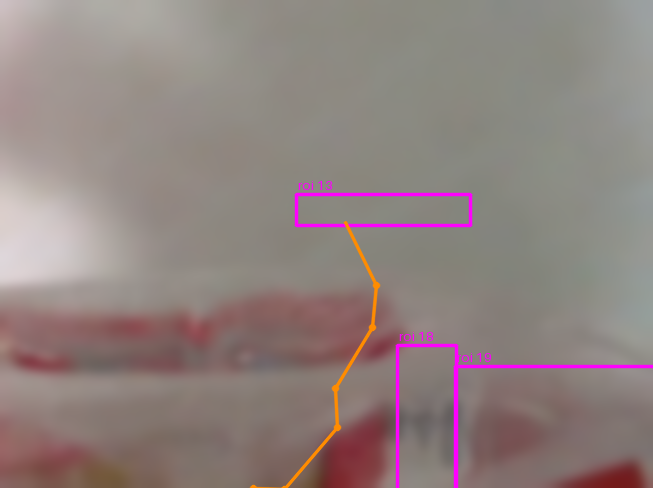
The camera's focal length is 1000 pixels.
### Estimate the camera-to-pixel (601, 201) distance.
15.3 inches.

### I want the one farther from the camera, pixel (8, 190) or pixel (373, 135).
Pixel (8, 190).

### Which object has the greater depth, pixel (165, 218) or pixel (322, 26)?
Pixel (165, 218).

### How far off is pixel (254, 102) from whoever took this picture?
15.9 inches.

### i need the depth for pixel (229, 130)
16.4 inches.

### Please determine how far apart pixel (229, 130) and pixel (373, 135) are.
2.4 inches.

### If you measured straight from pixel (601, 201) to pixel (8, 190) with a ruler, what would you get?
10.7 inches.

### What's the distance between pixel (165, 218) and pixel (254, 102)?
3.2 inches.

